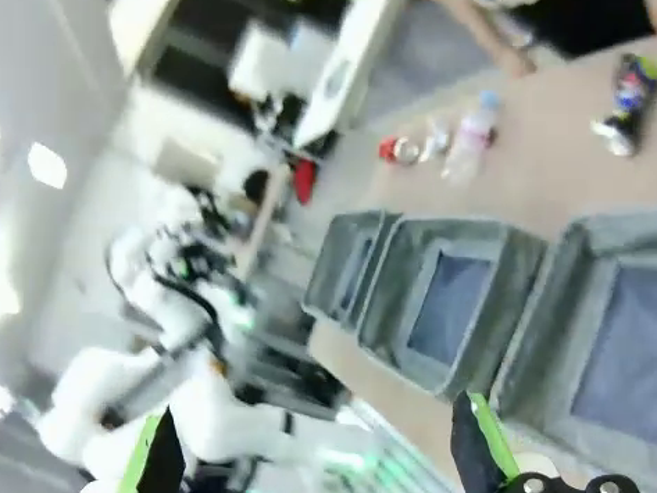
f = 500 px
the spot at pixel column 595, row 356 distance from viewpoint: 0.44 m
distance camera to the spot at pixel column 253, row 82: 5.06 m
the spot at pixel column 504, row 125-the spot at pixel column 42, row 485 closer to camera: The spot at pixel column 504, row 125
